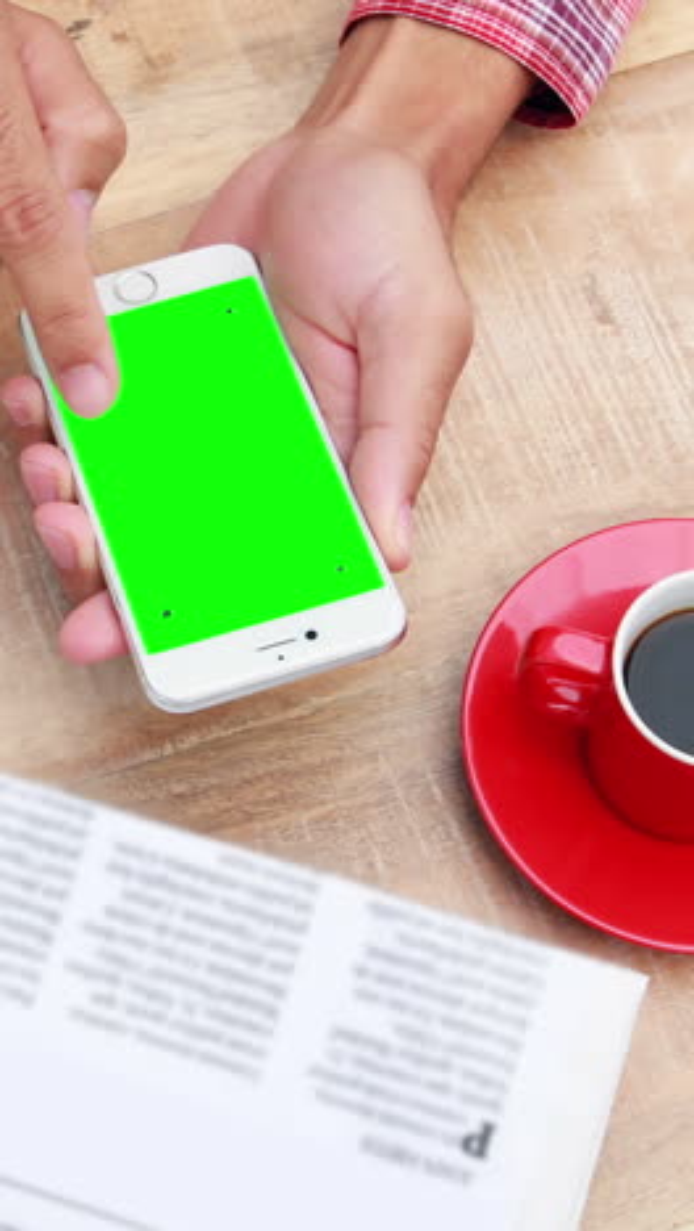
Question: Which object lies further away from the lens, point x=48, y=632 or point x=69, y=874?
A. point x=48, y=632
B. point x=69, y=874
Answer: A.

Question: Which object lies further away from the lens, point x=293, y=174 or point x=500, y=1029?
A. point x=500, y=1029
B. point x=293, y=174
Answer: B.

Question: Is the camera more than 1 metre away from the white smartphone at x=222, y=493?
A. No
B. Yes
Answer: A.

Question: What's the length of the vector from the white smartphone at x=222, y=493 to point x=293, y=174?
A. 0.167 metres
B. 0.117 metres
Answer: B.

